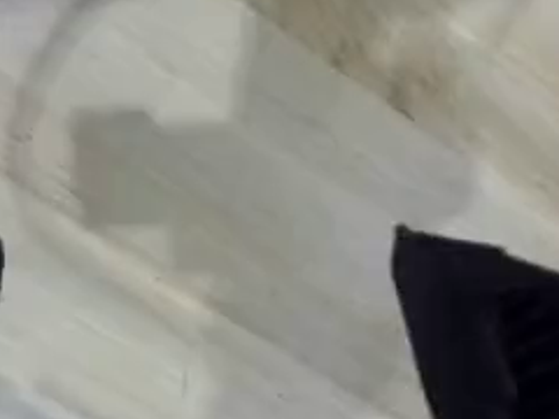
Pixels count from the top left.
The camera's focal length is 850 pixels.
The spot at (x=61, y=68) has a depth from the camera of 40.2cm.
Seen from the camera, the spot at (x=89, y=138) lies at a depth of 41.3cm.
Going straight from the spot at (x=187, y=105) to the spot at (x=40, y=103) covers 7.2cm.
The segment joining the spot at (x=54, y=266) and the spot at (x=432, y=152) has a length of 20.0cm.
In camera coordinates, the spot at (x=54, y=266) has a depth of 42.8cm.
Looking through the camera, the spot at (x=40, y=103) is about 40.5cm away.
